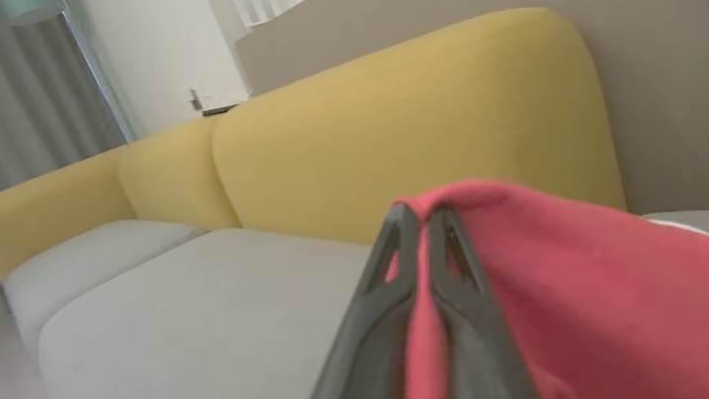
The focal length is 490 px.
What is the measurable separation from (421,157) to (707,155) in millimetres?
486

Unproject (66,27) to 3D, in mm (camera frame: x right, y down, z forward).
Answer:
(-1778, -1073, 3174)

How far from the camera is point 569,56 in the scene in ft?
2.441

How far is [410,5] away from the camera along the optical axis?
43.33 inches

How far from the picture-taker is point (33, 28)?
3079mm

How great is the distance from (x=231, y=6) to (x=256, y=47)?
0.238 meters

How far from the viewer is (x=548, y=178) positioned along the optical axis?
706 millimetres

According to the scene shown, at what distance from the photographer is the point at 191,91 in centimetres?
220.7

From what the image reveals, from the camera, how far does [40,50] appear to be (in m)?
3.099

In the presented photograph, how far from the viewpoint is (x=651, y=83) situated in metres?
0.761

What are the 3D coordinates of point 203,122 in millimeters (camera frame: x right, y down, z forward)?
(-492, -255, 1666)

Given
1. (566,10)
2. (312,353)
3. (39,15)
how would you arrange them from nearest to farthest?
1. (312,353)
2. (566,10)
3. (39,15)

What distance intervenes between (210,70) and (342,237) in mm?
1184

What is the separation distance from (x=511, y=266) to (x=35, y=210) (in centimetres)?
272.0

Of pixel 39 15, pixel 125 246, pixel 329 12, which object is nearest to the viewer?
pixel 329 12

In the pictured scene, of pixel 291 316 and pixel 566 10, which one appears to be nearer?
pixel 291 316

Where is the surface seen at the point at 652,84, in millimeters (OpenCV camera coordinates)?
(509, -196, 760)

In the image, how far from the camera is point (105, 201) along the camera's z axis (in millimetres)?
2491

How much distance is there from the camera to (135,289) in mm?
1181

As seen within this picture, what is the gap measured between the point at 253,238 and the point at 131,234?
0.926 metres

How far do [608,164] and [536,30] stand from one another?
27.9 cm

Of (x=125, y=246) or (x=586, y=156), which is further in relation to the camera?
(x=125, y=246)
